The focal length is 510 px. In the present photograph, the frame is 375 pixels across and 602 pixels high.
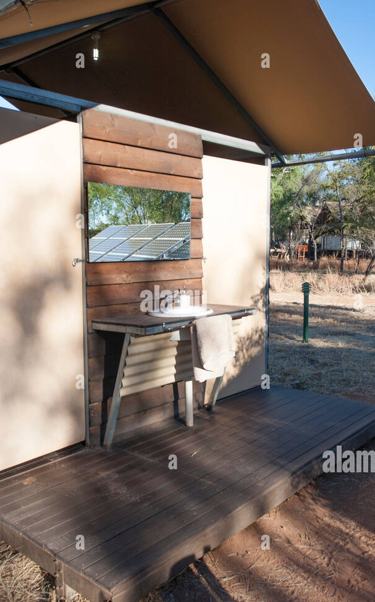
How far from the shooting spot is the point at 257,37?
11.2ft

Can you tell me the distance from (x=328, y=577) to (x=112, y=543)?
1.01m

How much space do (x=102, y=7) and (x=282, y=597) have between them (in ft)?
9.50

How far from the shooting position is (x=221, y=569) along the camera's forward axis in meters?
2.31

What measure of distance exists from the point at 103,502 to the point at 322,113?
3.27 metres

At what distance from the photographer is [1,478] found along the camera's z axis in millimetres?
2719

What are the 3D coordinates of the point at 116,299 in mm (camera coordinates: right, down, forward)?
(-463, -10, 3296)

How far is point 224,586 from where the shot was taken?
2186 mm

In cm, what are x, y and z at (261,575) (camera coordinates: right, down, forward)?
(34, 126, 228)

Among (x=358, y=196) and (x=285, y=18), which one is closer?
(x=285, y=18)

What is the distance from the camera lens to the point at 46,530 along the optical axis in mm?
2210

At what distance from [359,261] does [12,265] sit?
18.0 m

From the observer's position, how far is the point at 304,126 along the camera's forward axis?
4348 millimetres

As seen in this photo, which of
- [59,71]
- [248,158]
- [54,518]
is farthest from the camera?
[248,158]

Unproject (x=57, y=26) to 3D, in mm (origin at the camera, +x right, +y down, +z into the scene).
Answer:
(-649, -1365, 2606)

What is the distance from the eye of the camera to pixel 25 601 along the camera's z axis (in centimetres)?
203

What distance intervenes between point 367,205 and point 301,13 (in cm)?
1412

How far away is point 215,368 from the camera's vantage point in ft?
10.7

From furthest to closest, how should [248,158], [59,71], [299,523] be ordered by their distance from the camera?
[248,158]
[59,71]
[299,523]

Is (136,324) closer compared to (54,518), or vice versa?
(54,518)

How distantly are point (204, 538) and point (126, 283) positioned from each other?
1.71 meters

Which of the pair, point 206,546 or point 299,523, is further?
point 299,523

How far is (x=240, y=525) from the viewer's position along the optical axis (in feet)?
8.15
